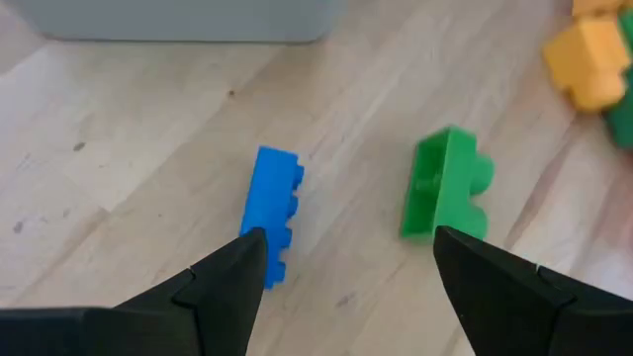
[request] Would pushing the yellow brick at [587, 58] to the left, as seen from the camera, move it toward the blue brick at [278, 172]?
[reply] yes
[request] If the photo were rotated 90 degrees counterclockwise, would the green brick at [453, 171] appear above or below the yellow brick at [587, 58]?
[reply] below
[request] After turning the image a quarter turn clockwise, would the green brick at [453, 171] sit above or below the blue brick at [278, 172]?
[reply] below
